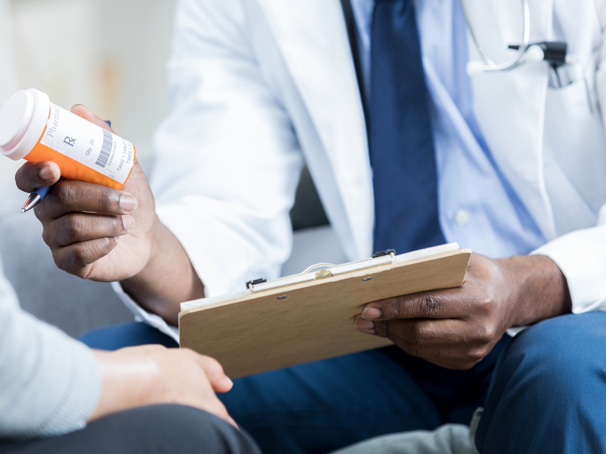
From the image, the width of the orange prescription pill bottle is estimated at 0.032 m.
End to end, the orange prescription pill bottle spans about 0.089 m.
